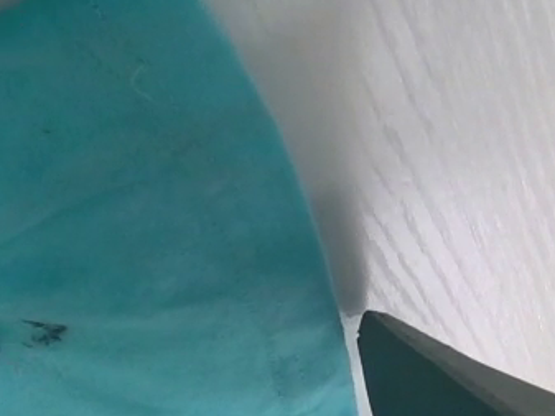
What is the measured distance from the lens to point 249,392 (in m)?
0.16

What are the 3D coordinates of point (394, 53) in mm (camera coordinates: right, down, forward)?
(22, -30, 130)

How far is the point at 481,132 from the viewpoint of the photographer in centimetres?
14.3

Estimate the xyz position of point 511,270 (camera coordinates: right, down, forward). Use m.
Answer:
(0.056, 0.015, 0.165)

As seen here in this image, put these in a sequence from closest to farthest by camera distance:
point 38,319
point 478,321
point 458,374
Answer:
point 458,374 < point 38,319 < point 478,321

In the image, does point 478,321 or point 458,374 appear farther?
point 478,321

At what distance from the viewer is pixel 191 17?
11.6 cm

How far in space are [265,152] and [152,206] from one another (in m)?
0.03

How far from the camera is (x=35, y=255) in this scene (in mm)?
129

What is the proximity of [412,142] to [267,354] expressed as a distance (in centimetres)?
5.8

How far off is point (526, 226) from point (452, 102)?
3.9cm

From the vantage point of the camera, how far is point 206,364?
0.15 metres

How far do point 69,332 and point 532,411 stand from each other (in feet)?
0.31

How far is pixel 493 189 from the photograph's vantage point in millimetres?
151

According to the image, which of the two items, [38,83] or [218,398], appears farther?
[218,398]

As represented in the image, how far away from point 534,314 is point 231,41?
0.11 meters

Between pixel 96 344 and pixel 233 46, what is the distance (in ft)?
0.24

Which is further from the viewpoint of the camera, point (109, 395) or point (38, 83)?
point (109, 395)

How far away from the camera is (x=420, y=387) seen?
11.7cm

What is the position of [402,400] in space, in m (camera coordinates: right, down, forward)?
(0.024, 0.037, 0.127)

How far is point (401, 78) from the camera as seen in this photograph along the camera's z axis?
0.436ft

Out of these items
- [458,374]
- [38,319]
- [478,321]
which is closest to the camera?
[458,374]

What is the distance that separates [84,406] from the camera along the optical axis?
153 millimetres
